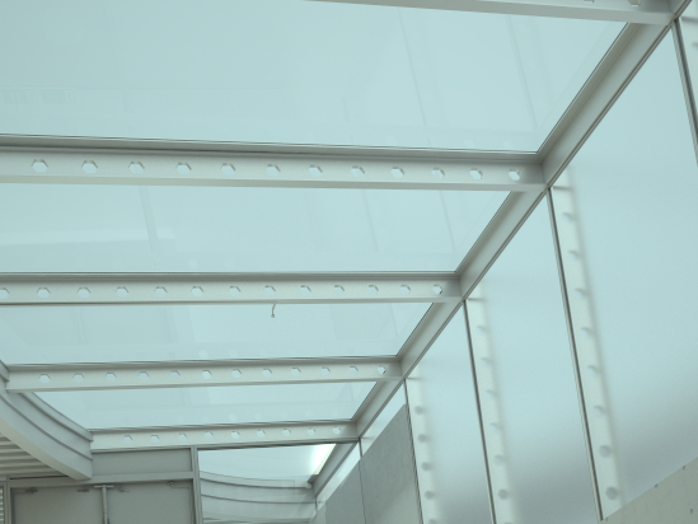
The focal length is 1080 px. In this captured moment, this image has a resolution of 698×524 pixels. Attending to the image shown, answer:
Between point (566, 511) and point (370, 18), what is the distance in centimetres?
343

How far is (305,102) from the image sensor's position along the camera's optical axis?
7.53 meters

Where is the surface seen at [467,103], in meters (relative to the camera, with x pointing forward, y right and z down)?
(7.81, 0.78, -0.98)

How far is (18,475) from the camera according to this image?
11404 mm

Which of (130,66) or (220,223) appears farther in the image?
(220,223)

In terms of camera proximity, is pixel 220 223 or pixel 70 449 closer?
pixel 220 223

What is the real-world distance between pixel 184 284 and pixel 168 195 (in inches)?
47.3

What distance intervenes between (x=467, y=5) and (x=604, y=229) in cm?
179

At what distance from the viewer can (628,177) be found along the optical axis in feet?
24.0

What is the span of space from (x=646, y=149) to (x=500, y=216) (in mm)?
2103

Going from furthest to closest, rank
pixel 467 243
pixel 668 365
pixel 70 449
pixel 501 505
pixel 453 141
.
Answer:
1. pixel 70 449
2. pixel 467 243
3. pixel 501 505
4. pixel 453 141
5. pixel 668 365

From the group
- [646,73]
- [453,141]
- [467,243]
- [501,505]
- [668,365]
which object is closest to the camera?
[668,365]

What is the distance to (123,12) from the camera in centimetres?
660

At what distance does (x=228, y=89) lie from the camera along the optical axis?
7.30 meters

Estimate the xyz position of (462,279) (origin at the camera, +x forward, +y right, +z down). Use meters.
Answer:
(9.88, 0.99, 0.15)

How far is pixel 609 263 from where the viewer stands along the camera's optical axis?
744 cm

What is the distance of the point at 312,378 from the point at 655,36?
503 centimetres

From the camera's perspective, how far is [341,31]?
7009 mm

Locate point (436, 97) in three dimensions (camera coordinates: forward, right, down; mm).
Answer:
(7695, 573, -1004)

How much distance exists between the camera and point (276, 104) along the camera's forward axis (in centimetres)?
750

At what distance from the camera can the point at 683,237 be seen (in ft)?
21.8

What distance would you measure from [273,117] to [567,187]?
2.12m

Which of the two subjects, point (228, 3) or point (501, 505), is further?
point (501, 505)
